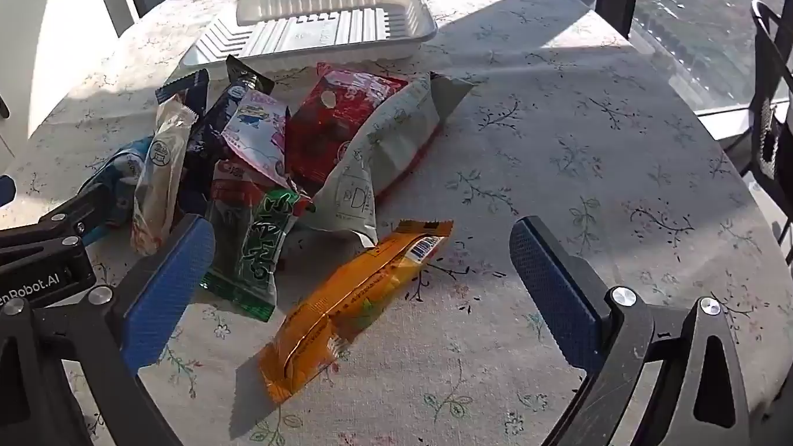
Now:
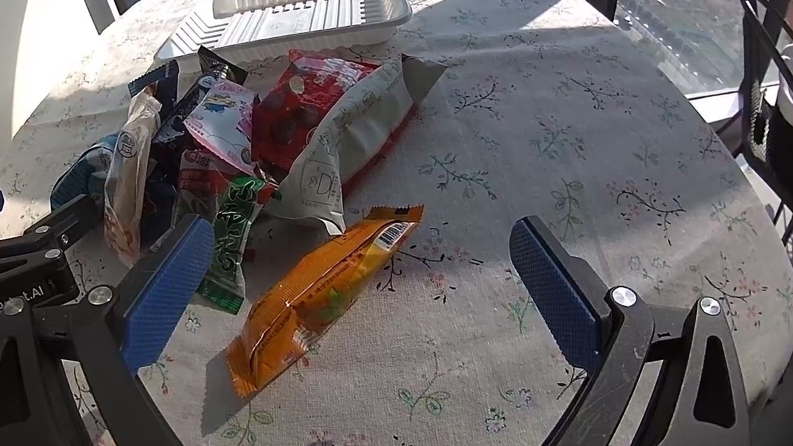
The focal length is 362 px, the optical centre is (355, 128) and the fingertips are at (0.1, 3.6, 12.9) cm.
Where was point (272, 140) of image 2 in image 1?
[304, 153]
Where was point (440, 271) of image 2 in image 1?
[465, 283]
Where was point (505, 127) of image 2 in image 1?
[527, 145]
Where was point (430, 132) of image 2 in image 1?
[455, 149]
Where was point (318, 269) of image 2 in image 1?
[353, 281]
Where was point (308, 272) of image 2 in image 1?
[343, 283]
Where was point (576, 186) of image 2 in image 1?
[593, 204]
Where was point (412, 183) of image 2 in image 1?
[439, 197]
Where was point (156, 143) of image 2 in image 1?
[188, 152]
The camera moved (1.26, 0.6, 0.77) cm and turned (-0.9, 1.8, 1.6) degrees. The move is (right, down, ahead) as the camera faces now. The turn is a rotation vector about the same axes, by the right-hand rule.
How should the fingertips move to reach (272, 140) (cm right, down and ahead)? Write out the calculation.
In image 1: (304, 153)
Lens distortion: small
Without the rotation = (304, 153) rotated by (0.9, -1.8, -1.6) degrees = (293, 149)
Parallax in x = 293 - 272 = 21 px
Pixels from centre = 293 - 355 = -62 px
Depth = (focal length * move right - pixels from centre * move ahead) / parallax = (362 * 1.26 - (-62) * 0.77) / 21 = (456.12 - (-47.74)) / 21 = 503.86 / 21 = 24.0 cm
Right of the camera = (x - centre x) * depth / focal length = (272 - 355) * 24.0 / 362 = -5.5 cm
Down from the camera = (y - centre y) * depth / focal length = (140 - 128) * 24.0 / 362 = 0.8 cm
Offset = (right, down, depth) - fingertips = (-5.5, 0.8, 24.0) - (0.1, 3.6, 12.9) = (-5.6, -2.8, 11.1) cm
Between the fingers? no
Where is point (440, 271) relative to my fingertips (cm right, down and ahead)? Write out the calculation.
In image 1: (465, 283)
Lens distortion: too large to triangulate
Estimated depth ~ 17.5 cm
Right of the camera ~ 4.4 cm
Down from the camera ~ 7.5 cm
Offset = (right, down, depth) - fingertips = (4.4, 7.5, 17.5) - (0.1, 3.6, 12.9) = (4.3, 3.9, 4.6) cm
Between the fingers? no
